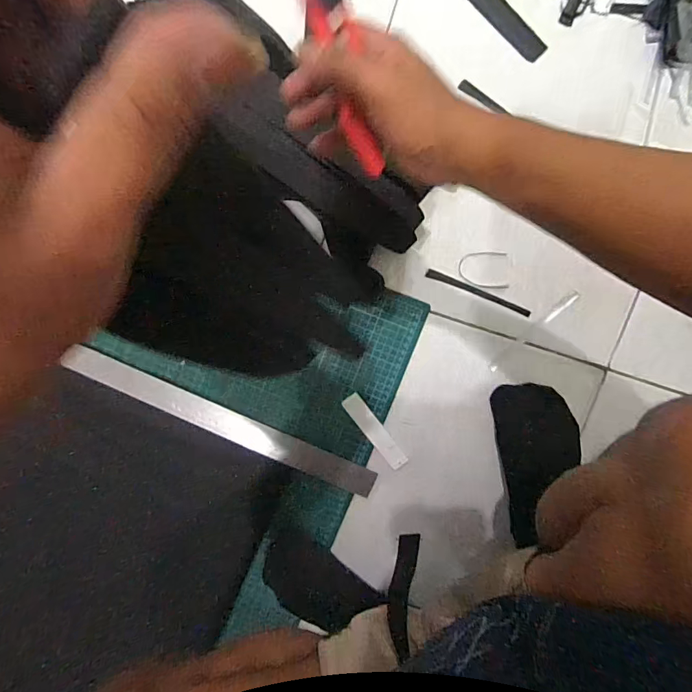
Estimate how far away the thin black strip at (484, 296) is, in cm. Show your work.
Edge pixels: (425, 272), (530, 313)
True span ≈ 14.4 cm
Span in pixels = √((530 − 425)² + (313 − 272)²) = 113 px
Focal length ≈ 440 px
Distance from the camera = focal length × true span ÷ span in pixels = 440 × 14.4 ÷ 113 = 56.1 cm
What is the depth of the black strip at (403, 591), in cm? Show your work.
Edge pixels: (411, 533), (399, 663)
True span ≈ 13.0 cm
Span in pixels = √((411 − 399)² + (663 − 533)²) = 131 px
Distance from the camera = focal length × true span ÷ span in pixels = 440 × 13.0 ÷ 131 = 43.7 cm
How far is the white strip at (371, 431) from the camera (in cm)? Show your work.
Edge pixels: (347, 396), (402, 467)
True span ≈ 12.0 cm
Span in pixels = √((402 − 347)² + (467 − 396)²) = 90 px
Distance from the camera = focal length × true span ÷ span in pixels = 440 × 12.0 ÷ 90 = 58.7 cm
